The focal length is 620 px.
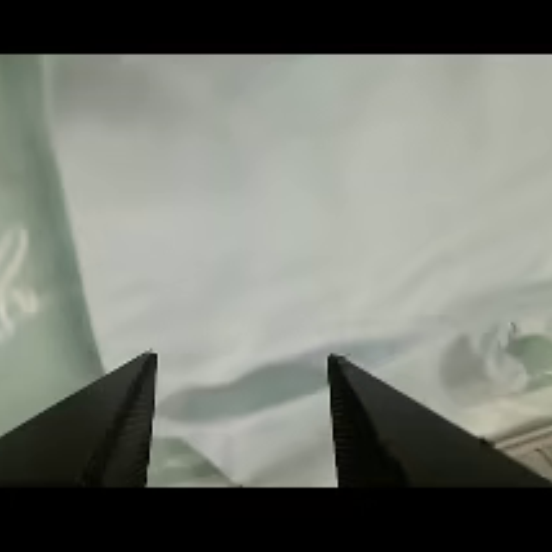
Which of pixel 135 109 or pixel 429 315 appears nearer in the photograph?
pixel 135 109

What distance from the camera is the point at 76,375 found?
0.744 feet

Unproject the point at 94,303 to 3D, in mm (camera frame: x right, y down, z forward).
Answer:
(-63, 9, 212)

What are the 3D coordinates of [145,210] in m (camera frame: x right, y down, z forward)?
(-0.042, -0.021, 0.200)

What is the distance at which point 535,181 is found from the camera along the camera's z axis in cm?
29.7

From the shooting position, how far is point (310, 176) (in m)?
0.229

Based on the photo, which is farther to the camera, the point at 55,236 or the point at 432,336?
the point at 432,336

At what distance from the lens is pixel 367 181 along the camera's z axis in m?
0.245

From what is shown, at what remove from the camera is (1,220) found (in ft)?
0.579

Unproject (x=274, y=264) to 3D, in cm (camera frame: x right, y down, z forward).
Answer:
(-0.1, -0.5, 24.7)

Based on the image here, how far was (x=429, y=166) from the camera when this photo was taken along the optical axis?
25.7cm

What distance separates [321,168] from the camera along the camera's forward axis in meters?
0.229

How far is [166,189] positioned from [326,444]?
0.662 ft

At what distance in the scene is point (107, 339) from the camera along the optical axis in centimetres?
22.4

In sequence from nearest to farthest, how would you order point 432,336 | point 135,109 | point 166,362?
point 135,109
point 166,362
point 432,336

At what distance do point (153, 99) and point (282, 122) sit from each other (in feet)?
0.157

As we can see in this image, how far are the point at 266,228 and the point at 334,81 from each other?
0.058 m

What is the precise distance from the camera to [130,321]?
22.4cm

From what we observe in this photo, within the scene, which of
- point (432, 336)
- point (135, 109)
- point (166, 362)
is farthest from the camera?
point (432, 336)

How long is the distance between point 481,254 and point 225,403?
14.6 centimetres

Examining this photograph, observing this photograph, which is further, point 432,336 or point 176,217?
point 432,336

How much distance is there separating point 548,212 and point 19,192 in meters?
0.254

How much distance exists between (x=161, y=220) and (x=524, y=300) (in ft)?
0.782
